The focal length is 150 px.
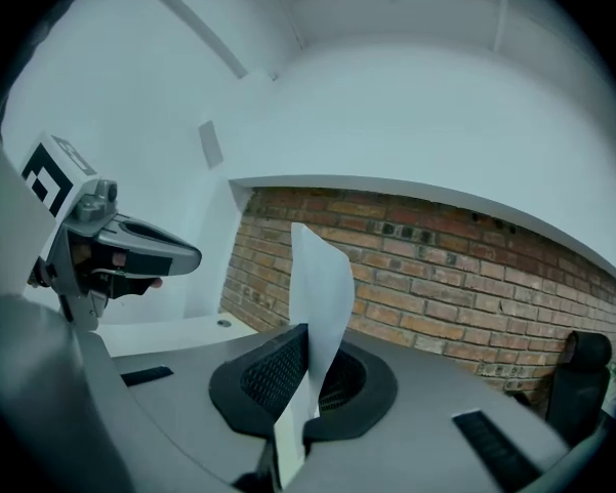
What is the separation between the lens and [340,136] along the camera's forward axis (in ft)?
1.596

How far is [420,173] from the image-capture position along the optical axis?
14.34 inches

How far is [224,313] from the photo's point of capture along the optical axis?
0.692 metres

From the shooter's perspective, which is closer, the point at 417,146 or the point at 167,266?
the point at 167,266

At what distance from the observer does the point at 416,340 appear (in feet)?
1.312

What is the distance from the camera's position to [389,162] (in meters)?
0.405

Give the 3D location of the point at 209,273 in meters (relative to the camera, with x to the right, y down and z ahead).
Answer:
(-0.504, 0.135, 0.705)

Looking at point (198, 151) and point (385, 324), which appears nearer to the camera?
point (385, 324)

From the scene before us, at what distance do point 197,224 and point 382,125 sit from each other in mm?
896

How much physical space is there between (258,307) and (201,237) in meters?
0.430

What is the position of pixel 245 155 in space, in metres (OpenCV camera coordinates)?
(-0.307, -0.454, 0.673)

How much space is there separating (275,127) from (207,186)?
44.9cm

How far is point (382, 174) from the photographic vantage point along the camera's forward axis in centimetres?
40.9

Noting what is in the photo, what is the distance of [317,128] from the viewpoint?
0.534m

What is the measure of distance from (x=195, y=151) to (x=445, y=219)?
3.781 feet

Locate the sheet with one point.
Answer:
[321, 281]

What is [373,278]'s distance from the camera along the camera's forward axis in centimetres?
50.2

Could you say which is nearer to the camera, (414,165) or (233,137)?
(414,165)
